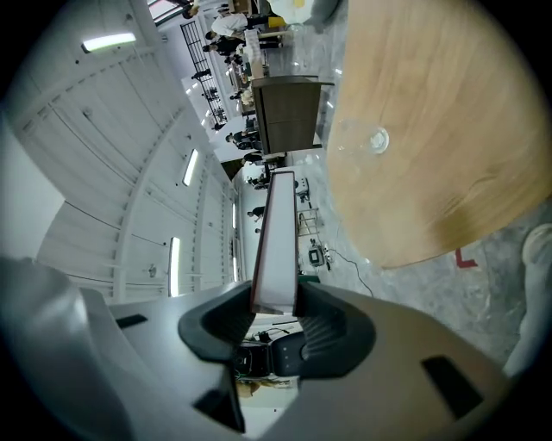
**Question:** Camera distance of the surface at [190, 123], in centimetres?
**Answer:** 266.2 centimetres

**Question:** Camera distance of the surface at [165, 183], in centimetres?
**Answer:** 195.7 centimetres

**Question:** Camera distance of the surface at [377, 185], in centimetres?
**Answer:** 28.4 centimetres

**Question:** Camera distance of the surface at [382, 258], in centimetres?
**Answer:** 29.5 centimetres

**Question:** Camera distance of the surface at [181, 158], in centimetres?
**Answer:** 246.8 centimetres

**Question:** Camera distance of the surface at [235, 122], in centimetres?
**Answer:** 373.8 centimetres

